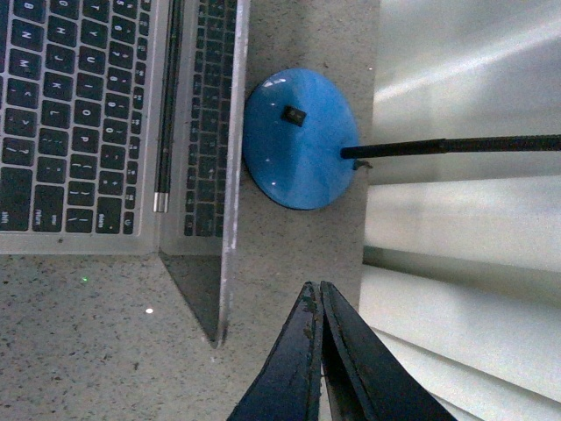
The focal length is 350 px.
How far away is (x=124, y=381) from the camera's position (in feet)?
0.89

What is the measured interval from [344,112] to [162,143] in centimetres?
18.7

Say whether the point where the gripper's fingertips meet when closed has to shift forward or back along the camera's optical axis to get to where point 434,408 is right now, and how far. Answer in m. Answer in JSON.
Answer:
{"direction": "back", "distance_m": 0.042}

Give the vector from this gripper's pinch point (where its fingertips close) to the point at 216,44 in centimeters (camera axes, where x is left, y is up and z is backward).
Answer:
(2.9, 7.8, -1.2)

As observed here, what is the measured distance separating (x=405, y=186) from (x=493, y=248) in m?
0.12

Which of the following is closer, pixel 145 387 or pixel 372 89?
pixel 145 387

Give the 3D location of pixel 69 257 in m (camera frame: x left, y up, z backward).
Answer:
(0.152, -0.031, -0.249)

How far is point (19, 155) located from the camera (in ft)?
0.74

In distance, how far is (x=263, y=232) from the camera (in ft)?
1.10

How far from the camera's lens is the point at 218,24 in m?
0.11

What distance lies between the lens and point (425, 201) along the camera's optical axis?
1.142 ft

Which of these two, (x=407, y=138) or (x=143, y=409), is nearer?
(x=143, y=409)

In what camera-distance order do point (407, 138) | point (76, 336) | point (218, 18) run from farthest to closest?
point (407, 138) > point (76, 336) > point (218, 18)

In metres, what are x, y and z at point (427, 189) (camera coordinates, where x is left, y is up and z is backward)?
(-0.149, 0.026, -0.355)

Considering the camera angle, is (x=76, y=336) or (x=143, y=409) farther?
(x=143, y=409)

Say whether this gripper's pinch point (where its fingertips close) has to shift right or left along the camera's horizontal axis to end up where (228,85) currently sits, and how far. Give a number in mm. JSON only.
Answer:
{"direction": "left", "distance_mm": 21}

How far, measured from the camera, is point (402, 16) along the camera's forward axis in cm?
41.9

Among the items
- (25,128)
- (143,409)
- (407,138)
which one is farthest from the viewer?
(407,138)

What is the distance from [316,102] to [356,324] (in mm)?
292

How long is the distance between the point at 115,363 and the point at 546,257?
0.34 m

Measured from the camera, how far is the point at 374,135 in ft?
1.38

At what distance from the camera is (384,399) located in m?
0.06

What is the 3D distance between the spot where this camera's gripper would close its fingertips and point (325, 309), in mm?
13

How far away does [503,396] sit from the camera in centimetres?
26.6

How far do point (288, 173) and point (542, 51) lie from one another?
0.719 feet

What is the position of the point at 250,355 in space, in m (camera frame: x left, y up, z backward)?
(0.030, -0.134, -0.331)

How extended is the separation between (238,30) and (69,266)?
0.23 m
